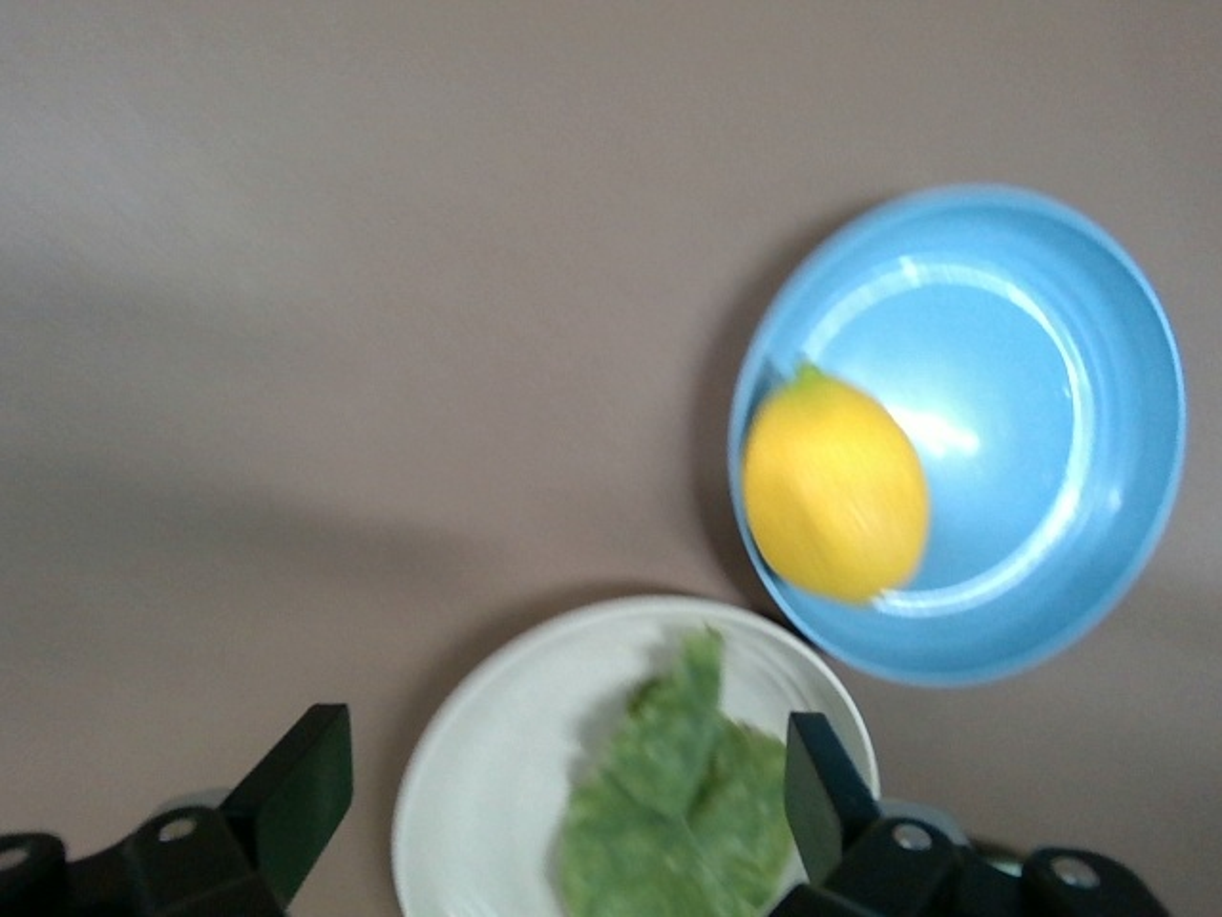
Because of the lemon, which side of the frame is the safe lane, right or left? left
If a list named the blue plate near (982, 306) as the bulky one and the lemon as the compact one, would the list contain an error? no
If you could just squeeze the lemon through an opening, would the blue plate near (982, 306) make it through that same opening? no
